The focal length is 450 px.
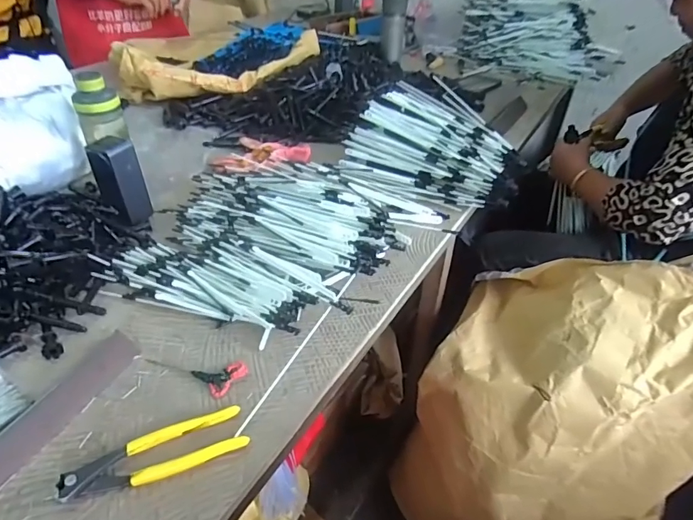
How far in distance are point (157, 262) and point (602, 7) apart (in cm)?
168.2

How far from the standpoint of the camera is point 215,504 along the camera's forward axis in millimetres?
372

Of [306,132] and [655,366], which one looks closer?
[655,366]

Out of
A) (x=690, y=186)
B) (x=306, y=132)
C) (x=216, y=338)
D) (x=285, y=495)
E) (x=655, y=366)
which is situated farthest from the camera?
(x=306, y=132)

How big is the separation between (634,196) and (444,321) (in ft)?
1.601

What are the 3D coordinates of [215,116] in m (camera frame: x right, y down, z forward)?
(-0.311, -0.337, 1.053)

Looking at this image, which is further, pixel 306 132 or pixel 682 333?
pixel 306 132

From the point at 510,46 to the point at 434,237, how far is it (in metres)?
1.099

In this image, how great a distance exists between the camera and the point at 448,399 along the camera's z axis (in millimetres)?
791

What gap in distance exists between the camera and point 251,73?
3.804ft

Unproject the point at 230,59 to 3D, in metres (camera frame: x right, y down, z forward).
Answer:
(-0.311, -0.529, 1.189)

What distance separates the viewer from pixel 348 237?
0.595 m

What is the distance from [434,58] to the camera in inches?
60.07

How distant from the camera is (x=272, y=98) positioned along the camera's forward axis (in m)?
1.052

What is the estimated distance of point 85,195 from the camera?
29.84 inches

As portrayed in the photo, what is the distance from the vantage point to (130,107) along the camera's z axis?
3.714 ft

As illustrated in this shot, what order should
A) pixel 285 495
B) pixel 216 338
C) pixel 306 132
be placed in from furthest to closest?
pixel 306 132 → pixel 285 495 → pixel 216 338

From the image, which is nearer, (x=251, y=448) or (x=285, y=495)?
(x=251, y=448)

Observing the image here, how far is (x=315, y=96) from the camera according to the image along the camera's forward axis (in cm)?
105.5

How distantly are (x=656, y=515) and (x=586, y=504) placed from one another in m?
0.186

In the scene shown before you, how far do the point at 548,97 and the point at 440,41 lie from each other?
0.498 metres

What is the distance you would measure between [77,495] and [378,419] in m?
0.920

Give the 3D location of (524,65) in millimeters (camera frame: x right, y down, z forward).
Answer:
(545, -599, 1431)
